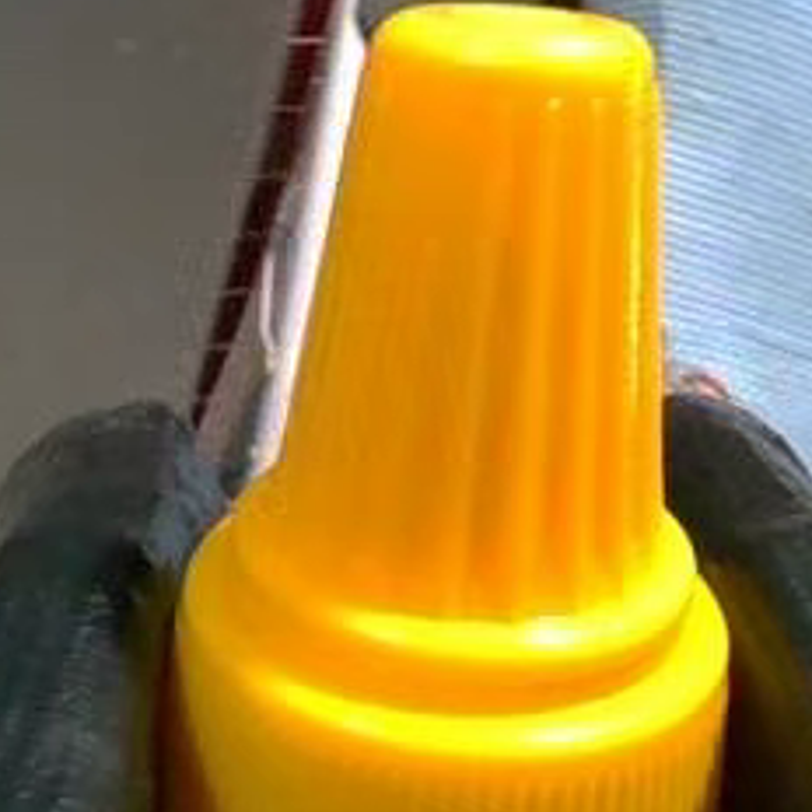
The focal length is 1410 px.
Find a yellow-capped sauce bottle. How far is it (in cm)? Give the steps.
Position in the image: (453, 614)
Opposite edges: (180, 624), (722, 624)
Apparent size = 722 - 180 = 542 px
Physical size: about 2.7 cm
Distance from the camera = focal length * physical size / apparent size = 1410 * 2.7 / 542 = 7.0 cm
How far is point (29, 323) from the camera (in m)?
0.331
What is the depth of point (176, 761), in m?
0.071
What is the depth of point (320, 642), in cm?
6.5
